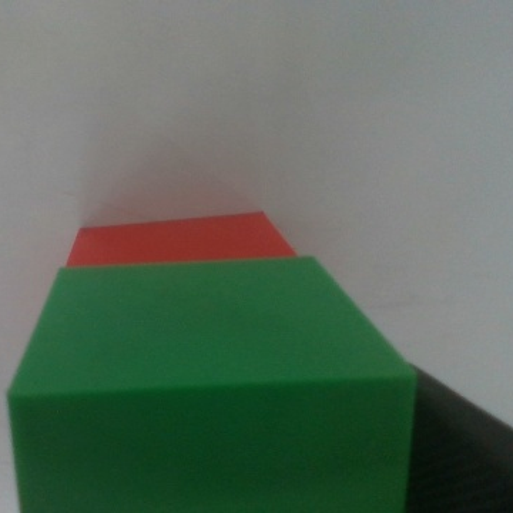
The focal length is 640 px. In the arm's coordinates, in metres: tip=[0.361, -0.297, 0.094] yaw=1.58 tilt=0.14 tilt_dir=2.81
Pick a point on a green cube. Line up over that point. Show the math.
Green cube: at (213, 391)
Spot straight below the gripper: (174, 309)
Offset right in the picture: about 0.000 m
Offset up in the picture: about 0.020 m (measured in the arm's xy plane; from this camera angle, the point appears below the landing spot)
Picture right, in the arm's axes = (cos(yaw), sin(yaw)) = (cos(1.58), sin(1.58)) = (-0.009, 1.000)
Picture up, in the arm's axes = (-sin(yaw), cos(yaw)) = (-1.000, -0.009)
Move = offset right * picture right + offset up * picture up = 0.000 * (-0.009, 1.000) + 0.020 * (-1.000, -0.009) = (-0.020, 0.000) m
Target = tip + move = (0.361, -0.297) + (-0.020, 0.000) = (0.341, -0.297) m
Length of the move = sqrt((-0.020)^2 + 0.000^2) = 0.02000 m
Lined up to begin with (within 0.02 m)? 0.02000 >= 0.02, so no
